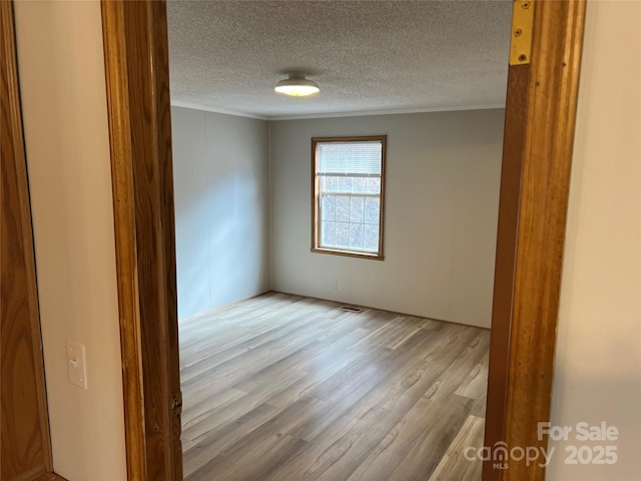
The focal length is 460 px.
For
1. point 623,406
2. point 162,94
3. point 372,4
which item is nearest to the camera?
point 623,406

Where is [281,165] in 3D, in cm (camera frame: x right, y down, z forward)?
(-53, -103, 640)

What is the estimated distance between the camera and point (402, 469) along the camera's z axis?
8.82 ft

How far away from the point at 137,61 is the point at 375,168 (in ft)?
16.2

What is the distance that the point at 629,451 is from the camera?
652 mm

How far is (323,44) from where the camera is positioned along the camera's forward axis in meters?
2.55

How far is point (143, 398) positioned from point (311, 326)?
167 inches

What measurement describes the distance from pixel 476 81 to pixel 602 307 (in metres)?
3.34

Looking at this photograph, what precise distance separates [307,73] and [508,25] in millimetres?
1485

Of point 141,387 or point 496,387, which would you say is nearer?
point 496,387

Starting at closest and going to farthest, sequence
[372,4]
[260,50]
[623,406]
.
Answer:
[623,406]
[372,4]
[260,50]

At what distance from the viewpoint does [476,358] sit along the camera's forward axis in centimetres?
437

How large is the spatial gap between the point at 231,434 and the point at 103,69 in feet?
8.67

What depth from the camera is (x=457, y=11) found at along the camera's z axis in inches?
79.4

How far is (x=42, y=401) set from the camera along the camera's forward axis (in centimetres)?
122

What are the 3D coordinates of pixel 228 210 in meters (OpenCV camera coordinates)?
(-1.16, -0.37, 5.87)

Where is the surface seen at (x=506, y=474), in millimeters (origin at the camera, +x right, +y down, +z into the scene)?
(295, 371, 737)

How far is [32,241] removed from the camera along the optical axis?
1.16 metres

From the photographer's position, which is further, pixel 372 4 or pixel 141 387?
pixel 372 4

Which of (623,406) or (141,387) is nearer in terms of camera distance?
(623,406)

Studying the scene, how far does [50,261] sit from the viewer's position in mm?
1147

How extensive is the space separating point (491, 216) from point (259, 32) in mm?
3516

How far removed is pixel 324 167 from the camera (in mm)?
6129
